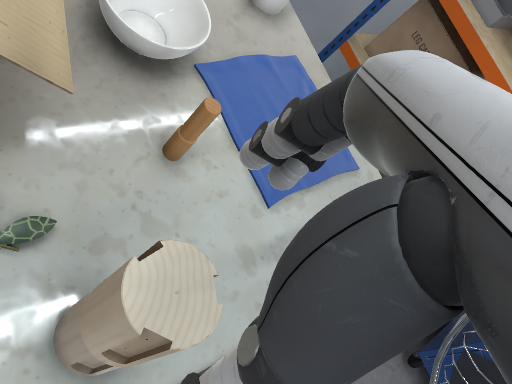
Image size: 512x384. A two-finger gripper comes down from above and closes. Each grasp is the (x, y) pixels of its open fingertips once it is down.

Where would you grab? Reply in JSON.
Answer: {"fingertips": [[184, 108], [213, 134]]}

